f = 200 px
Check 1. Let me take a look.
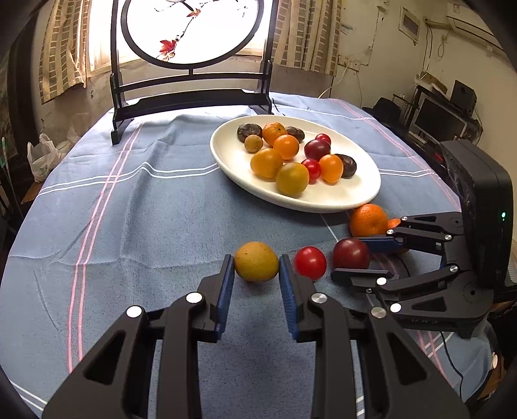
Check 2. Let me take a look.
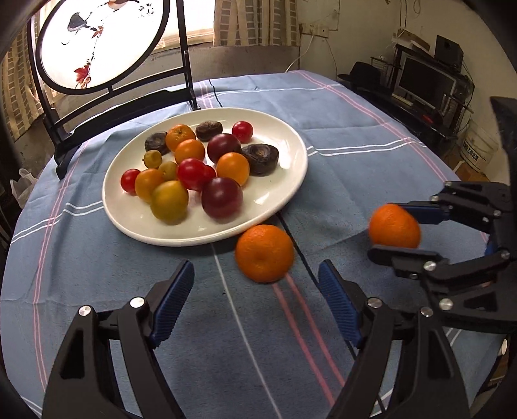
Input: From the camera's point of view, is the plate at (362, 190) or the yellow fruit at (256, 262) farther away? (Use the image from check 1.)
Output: The plate is further.
